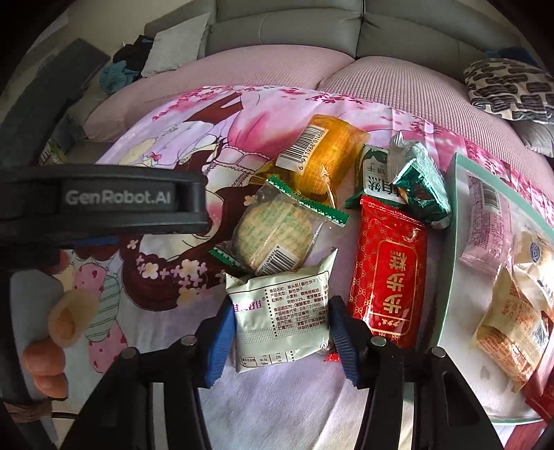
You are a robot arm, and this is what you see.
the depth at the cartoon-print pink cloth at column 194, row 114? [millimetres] 270 millimetres
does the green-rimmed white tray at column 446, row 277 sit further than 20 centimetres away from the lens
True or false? False
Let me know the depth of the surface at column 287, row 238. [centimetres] 13.4 centimetres
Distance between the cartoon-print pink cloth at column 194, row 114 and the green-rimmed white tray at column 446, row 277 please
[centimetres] 37.0 centimetres
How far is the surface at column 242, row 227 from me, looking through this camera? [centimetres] 13.8 centimetres
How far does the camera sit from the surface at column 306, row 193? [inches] 6.1 inches
